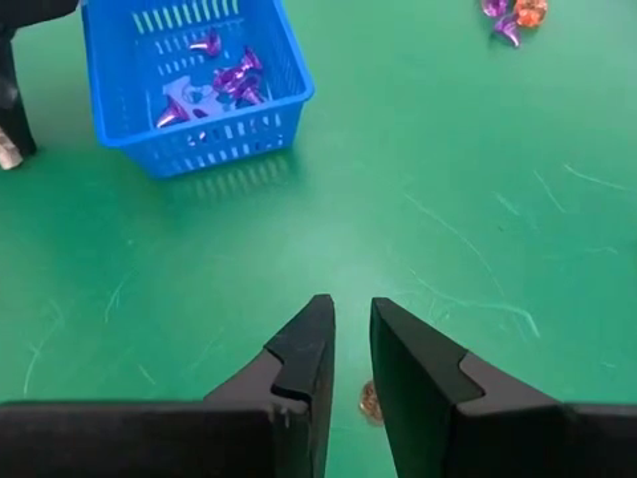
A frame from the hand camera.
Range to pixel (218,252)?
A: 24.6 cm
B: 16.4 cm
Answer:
A: 24.6 cm
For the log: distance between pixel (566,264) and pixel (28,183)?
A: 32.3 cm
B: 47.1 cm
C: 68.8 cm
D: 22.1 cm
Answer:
A: 32.3 cm
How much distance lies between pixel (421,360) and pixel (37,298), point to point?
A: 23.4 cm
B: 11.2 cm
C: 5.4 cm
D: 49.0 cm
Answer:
A: 23.4 cm
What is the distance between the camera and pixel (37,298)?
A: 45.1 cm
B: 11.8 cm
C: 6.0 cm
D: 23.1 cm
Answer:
D: 23.1 cm
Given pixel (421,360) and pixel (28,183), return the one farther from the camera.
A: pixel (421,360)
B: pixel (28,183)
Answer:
B: pixel (28,183)
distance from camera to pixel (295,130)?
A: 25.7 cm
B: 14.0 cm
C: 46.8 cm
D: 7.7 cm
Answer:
A: 25.7 cm
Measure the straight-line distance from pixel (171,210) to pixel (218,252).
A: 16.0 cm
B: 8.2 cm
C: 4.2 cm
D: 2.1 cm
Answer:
C: 4.2 cm
